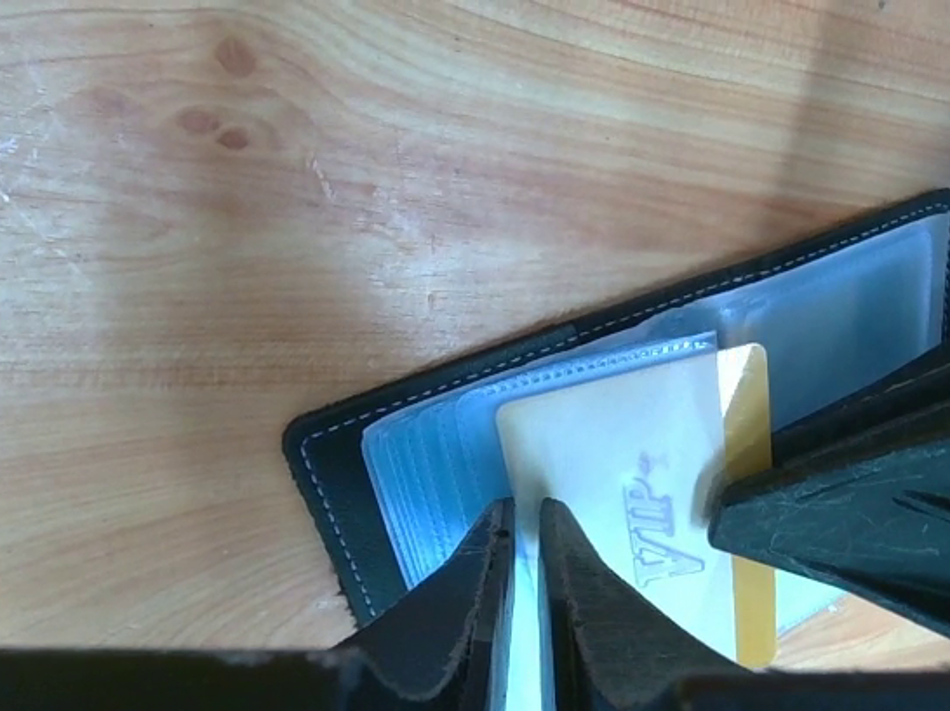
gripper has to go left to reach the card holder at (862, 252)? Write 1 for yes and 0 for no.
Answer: 0
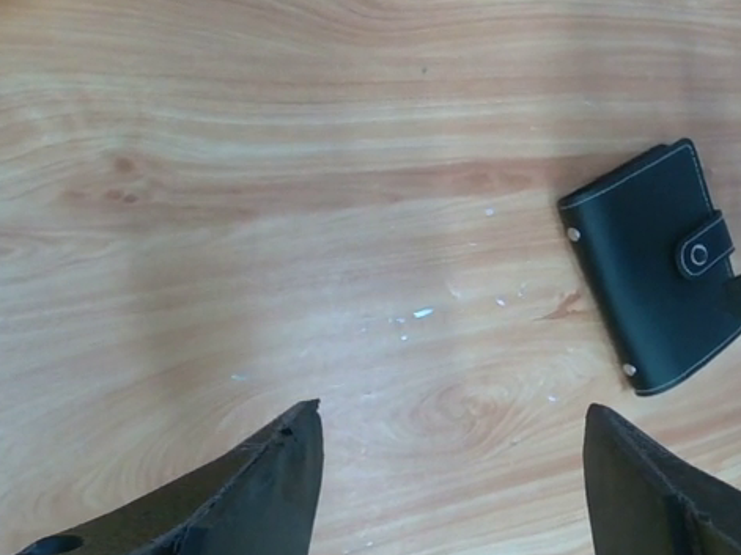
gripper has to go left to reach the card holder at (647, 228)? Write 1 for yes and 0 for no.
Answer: 0
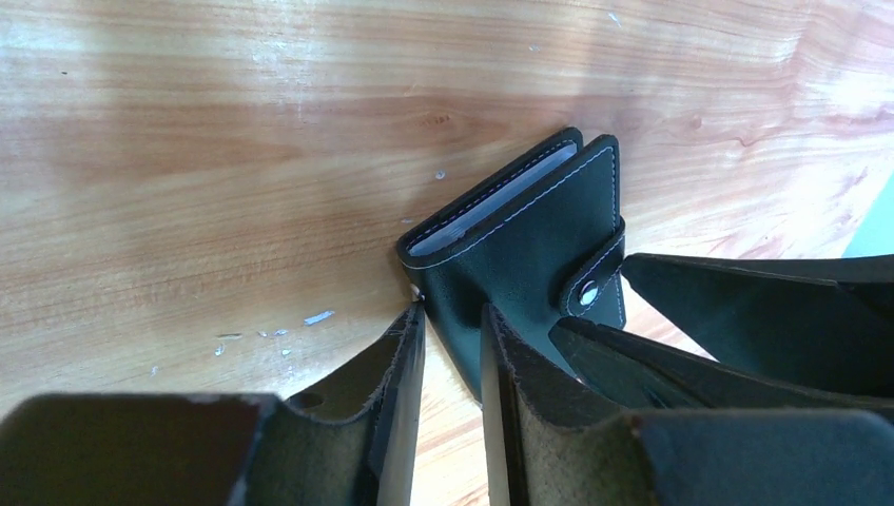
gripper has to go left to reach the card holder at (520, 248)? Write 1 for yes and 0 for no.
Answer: 0
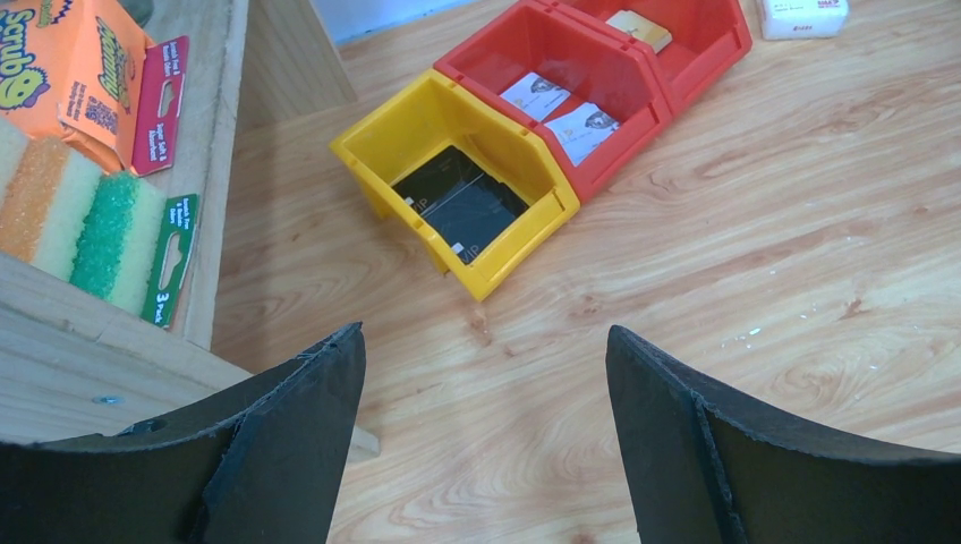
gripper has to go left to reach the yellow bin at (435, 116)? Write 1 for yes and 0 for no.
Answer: 1
